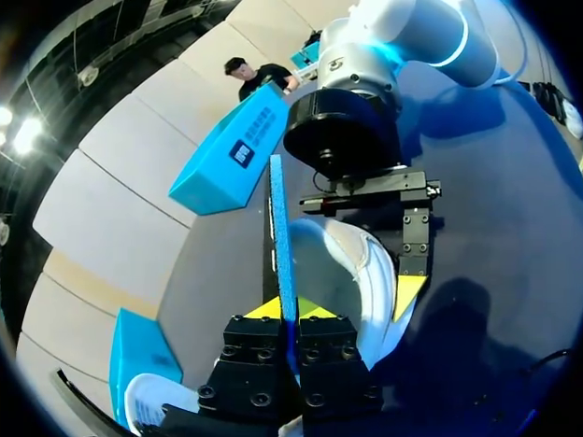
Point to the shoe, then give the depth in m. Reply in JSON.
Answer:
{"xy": [375, 288], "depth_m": 0.094}

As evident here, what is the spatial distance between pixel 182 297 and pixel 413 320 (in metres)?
0.50

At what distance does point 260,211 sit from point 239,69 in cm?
168.8

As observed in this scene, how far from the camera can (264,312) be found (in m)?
0.10

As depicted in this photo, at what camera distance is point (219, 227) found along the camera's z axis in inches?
18.79

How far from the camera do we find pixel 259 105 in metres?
0.47

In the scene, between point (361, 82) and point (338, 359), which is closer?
point (338, 359)

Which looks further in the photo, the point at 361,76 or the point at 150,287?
the point at 150,287

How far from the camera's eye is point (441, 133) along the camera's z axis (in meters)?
0.20

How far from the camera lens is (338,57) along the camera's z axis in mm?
153

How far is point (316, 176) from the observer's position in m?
0.33

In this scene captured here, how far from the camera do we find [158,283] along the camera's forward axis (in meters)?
1.43

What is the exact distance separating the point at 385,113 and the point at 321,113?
9.4 cm

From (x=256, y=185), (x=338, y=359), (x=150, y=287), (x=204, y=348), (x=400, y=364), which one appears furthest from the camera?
(x=150, y=287)

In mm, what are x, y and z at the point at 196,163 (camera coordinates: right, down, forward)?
(-335, -195, 625)

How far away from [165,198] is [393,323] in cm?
192.1

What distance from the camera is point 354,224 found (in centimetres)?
23.0

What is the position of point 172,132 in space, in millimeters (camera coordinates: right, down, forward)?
(-1222, -894, 1624)

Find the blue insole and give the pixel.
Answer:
[281,235]
